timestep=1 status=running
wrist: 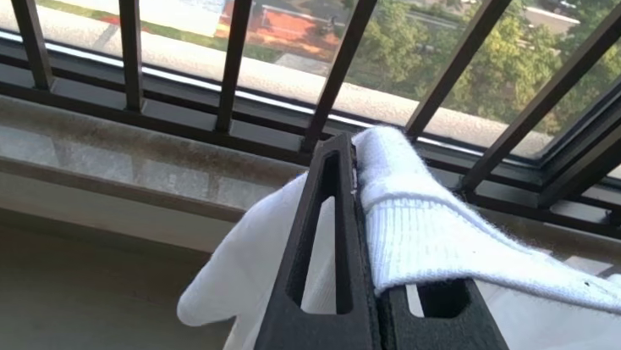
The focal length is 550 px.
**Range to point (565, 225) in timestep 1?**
0.528 m

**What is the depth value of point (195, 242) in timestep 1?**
0.520 m

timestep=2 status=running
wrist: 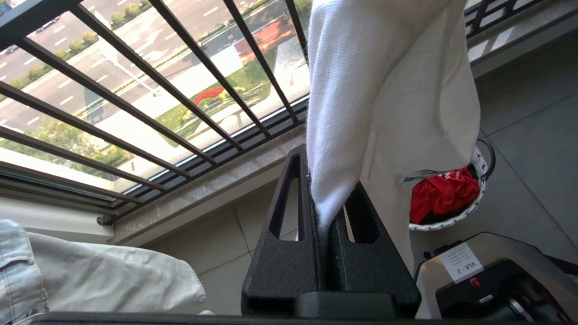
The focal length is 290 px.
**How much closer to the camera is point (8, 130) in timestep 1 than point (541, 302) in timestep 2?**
0.649 m

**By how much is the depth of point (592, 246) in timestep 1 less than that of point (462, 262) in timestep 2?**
0.592 m

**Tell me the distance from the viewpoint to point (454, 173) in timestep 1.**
0.531 m

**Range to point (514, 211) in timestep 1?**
0.521 m

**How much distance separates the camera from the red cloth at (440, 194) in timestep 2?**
1.116 m

